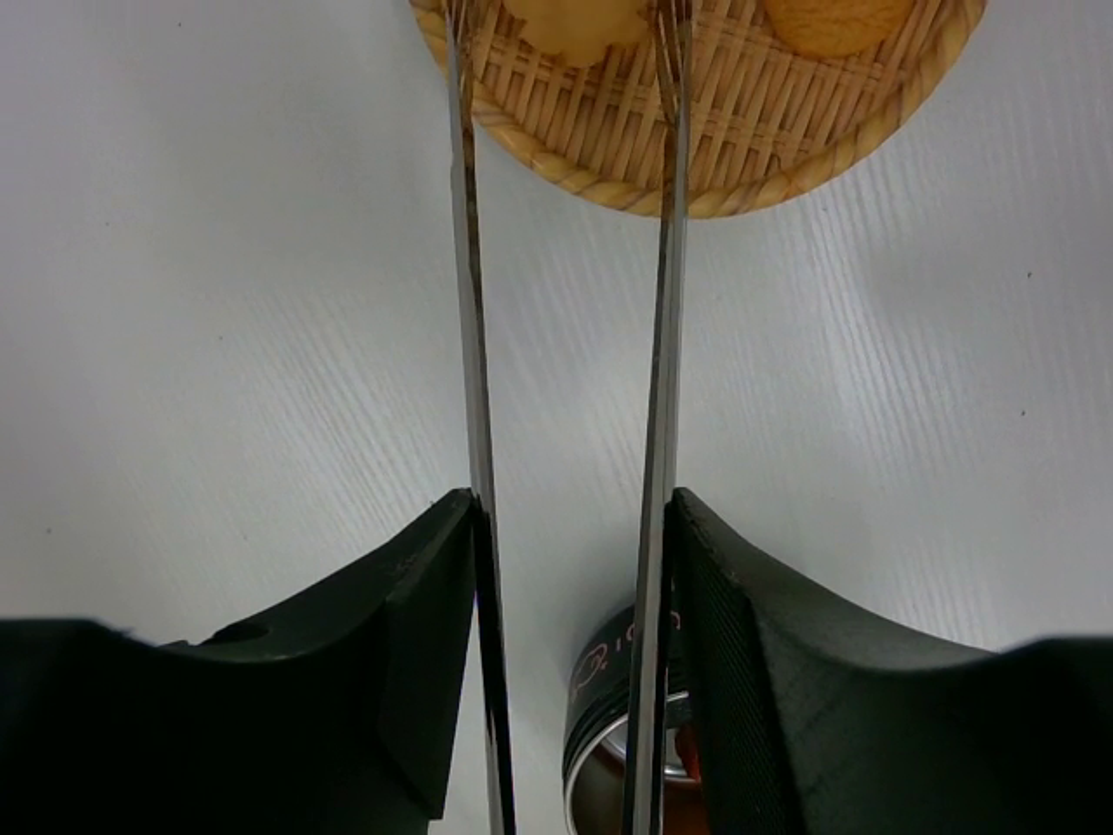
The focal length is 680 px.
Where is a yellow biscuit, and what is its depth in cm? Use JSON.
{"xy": [818, 26], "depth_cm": 20.1}
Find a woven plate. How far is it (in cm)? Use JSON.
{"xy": [783, 120], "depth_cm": 21.5}
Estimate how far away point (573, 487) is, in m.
0.28
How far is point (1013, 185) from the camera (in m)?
0.23
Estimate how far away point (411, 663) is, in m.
0.09
